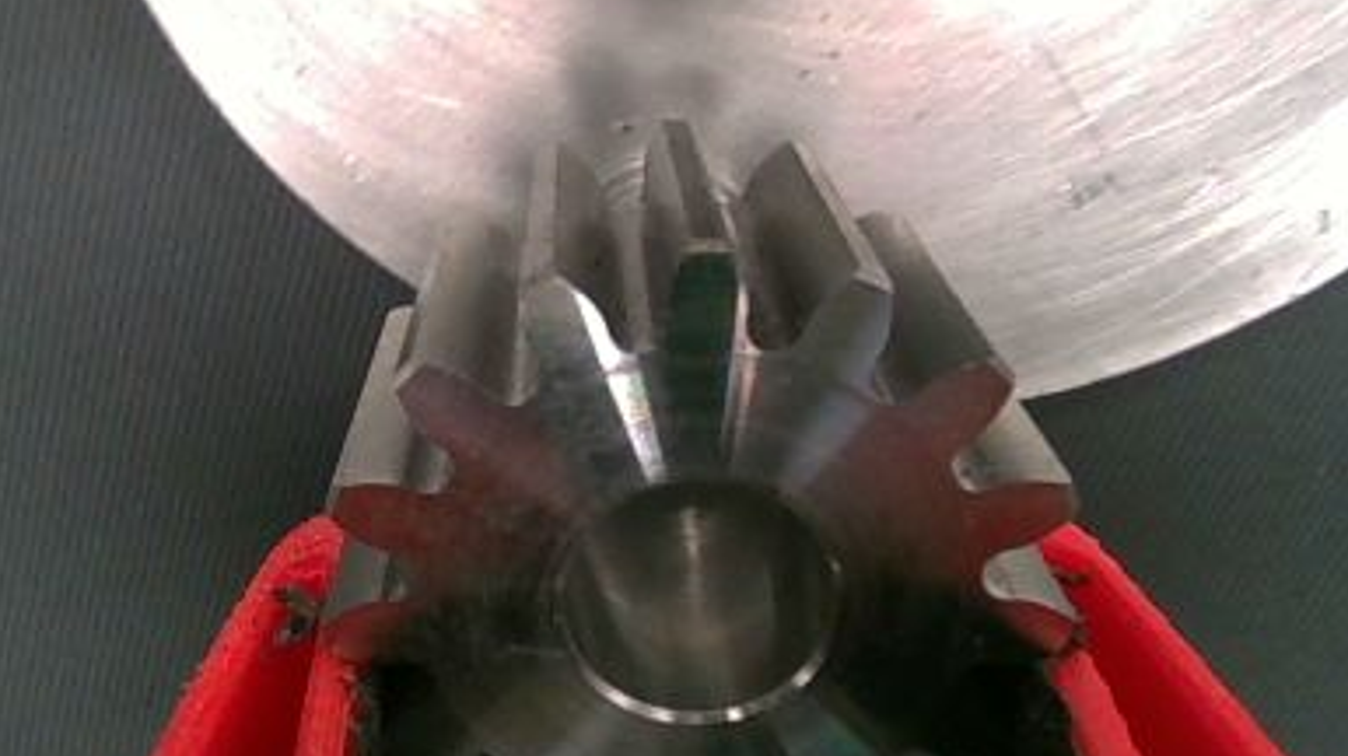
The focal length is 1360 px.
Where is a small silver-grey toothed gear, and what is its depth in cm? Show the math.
Position in the image: (698, 495)
Edges: (445, 707), (970, 322)
Span in pixels = √((970 - 445)² + (707 - 322)²) = 651 px
Real span ≈ 3.7 cm
Depth = focal length × real span / span in pixels = 1360 × 3.7 / 651 = 7.7 cm
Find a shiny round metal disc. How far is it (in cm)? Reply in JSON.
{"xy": [1150, 103], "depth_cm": 11.7}
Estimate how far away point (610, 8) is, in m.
0.116
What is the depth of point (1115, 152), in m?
0.119
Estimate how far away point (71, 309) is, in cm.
13.5
